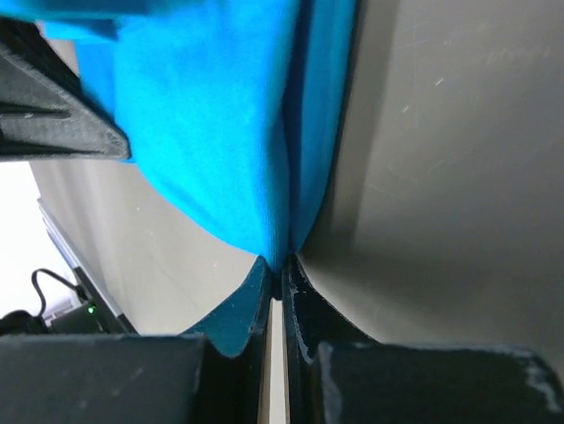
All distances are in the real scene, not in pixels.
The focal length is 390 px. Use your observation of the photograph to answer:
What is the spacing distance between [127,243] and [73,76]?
165 mm

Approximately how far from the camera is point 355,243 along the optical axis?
0.403 feet

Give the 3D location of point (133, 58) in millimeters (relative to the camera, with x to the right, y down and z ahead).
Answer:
(-63, -65, 164)

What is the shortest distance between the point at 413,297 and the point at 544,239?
0.042 meters

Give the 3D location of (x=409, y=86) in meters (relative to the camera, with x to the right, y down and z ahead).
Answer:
(0.030, -0.030, 0.090)

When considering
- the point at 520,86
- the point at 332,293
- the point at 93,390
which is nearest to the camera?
the point at 93,390

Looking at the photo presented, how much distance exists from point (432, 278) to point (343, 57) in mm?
63

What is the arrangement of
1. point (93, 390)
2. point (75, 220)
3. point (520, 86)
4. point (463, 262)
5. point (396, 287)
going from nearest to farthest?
point (93, 390) → point (520, 86) → point (463, 262) → point (396, 287) → point (75, 220)

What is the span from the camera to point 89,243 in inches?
19.12

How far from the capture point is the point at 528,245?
8.2 centimetres

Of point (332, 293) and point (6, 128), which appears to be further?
point (6, 128)

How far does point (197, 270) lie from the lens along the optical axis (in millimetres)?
239

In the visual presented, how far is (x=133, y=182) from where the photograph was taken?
26.8 centimetres

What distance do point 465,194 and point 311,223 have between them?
5.3 cm

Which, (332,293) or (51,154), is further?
(51,154)

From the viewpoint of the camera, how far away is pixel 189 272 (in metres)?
0.251

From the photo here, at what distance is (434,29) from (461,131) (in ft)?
0.074

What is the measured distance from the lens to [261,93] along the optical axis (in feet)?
0.357

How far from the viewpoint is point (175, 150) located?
6.62 inches

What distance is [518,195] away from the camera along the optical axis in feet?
0.263

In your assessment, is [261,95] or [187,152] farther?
[187,152]

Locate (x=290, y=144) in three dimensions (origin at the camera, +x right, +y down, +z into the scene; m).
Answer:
(0.003, -0.020, 0.114)

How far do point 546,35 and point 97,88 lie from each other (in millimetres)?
203
